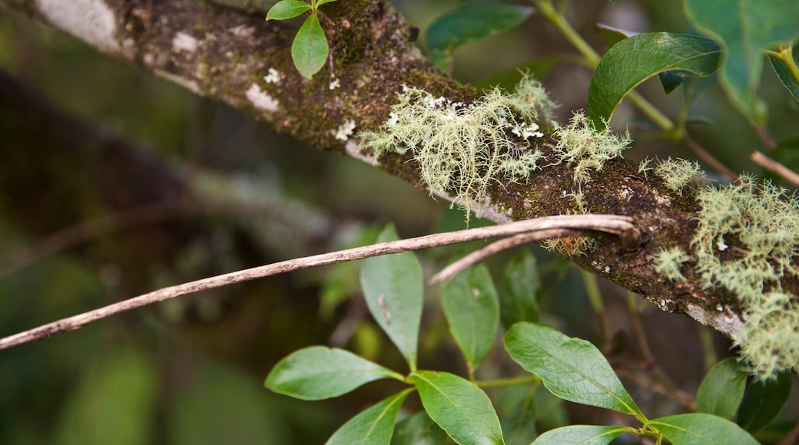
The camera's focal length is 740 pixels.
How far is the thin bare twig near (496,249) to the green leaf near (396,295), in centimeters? About 8.0 cm.
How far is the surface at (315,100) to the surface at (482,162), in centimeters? About 7.5 cm.
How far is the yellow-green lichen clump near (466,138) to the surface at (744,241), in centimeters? About 10.0 cm.
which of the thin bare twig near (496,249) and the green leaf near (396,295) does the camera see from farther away The green leaf.
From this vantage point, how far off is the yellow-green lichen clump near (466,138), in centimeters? About 27.1 cm.
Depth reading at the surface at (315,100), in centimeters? About 29.8 cm.
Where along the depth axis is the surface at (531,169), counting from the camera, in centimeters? About 26.4 cm.
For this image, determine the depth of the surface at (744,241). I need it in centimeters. About 24.4 cm.
